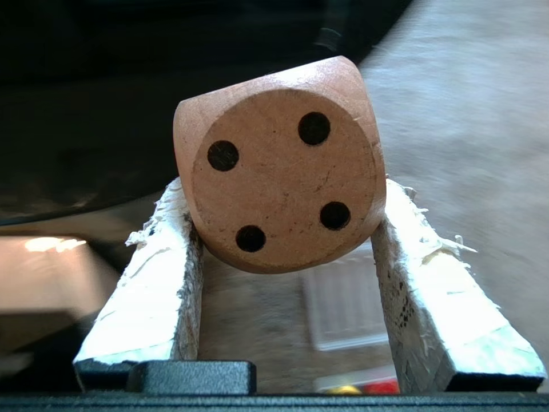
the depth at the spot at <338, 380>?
about 69.7 cm
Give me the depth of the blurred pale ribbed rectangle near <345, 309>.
about 71.8 cm
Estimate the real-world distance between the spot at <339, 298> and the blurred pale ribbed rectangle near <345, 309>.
about 2.3 cm
